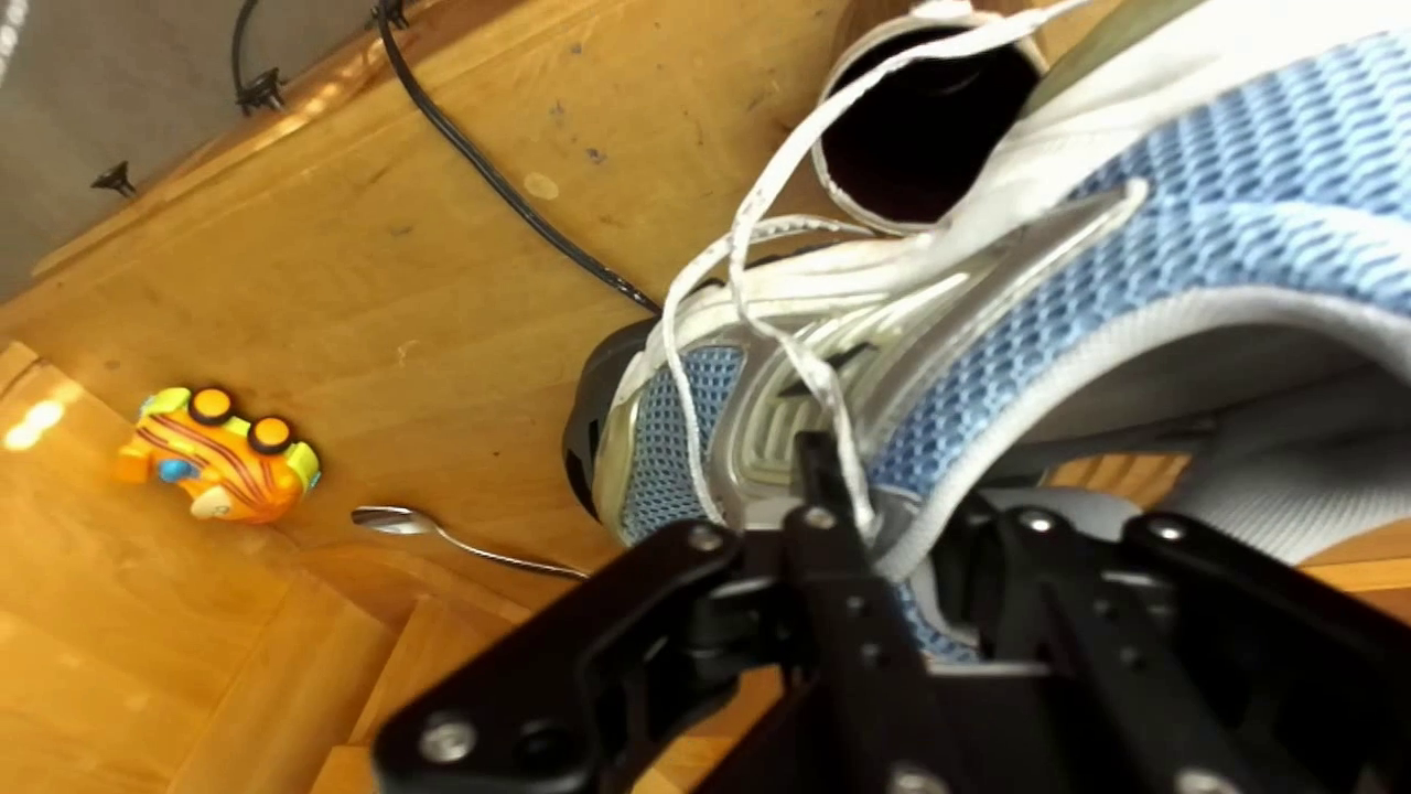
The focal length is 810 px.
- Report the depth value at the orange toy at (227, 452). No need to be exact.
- Roughly 23 inches.
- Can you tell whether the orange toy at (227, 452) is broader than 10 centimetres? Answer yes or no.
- No
